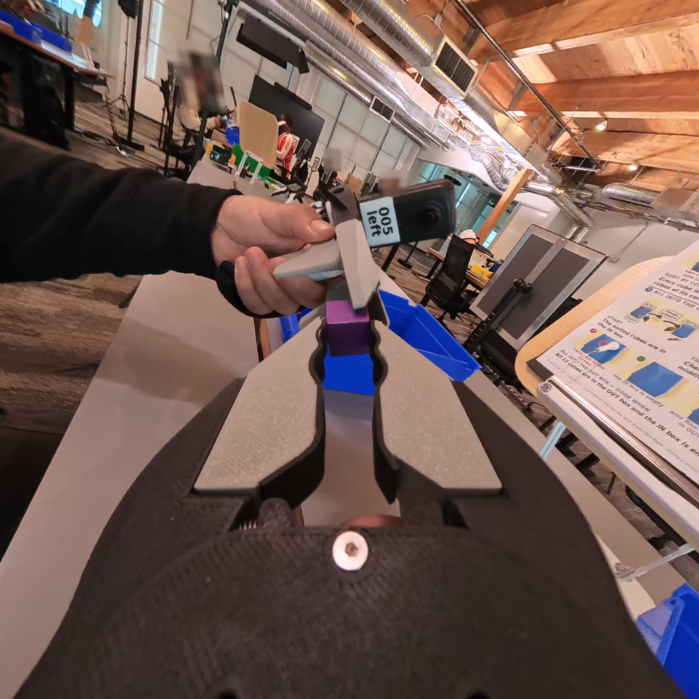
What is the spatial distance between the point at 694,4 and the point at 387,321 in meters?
4.14

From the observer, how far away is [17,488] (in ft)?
0.94

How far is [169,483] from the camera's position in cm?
6.4

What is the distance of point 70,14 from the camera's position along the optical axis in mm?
3558

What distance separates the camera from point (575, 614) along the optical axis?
0.142 ft

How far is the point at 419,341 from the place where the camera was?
1.947ft

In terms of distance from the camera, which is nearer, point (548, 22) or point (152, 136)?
point (548, 22)

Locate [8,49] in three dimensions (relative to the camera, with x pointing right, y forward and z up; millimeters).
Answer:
(-2850, 2454, 2509)

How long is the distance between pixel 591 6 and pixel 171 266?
4.81 metres

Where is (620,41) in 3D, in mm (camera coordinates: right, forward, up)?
(2880, 3116, 3271)

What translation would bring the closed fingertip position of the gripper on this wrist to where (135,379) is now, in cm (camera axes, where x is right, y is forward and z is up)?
(-20.9, 13.5, -4.4)

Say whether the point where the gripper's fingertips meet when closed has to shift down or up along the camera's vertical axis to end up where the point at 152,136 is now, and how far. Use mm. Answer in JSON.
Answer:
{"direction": "up", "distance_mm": 3571}

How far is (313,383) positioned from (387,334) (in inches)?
1.61

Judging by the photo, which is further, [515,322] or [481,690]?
[515,322]

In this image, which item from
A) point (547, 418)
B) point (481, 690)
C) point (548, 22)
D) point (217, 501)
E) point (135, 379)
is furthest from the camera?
point (548, 22)

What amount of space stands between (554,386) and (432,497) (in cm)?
38.2

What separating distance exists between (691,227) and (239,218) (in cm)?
658.3

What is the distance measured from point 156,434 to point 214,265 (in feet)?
0.51

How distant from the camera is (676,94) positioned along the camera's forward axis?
3.13m

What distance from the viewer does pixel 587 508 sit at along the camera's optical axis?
1.532ft

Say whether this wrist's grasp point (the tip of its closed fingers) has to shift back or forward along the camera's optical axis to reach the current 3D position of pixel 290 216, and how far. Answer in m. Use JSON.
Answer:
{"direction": "forward", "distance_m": 0.054}

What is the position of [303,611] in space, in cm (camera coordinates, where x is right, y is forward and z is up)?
(-0.7, 4.3, -3.8)

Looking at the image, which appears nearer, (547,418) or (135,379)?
(135,379)

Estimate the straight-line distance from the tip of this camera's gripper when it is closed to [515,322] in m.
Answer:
0.88

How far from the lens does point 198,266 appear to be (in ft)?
0.85

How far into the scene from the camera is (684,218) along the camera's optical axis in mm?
3998

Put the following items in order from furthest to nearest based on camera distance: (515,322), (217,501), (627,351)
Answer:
1. (515,322)
2. (627,351)
3. (217,501)
